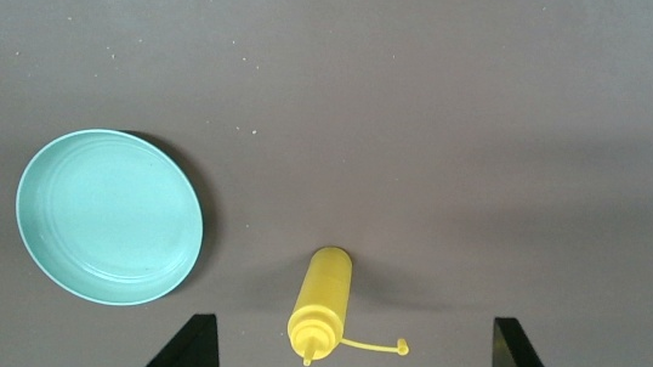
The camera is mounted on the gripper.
Looking down the gripper's axis, the fingertips are behind the yellow mustard bottle at (322, 303) by 22.2 cm.
For alignment with the yellow mustard bottle at (322, 303), the direction of travel is left.
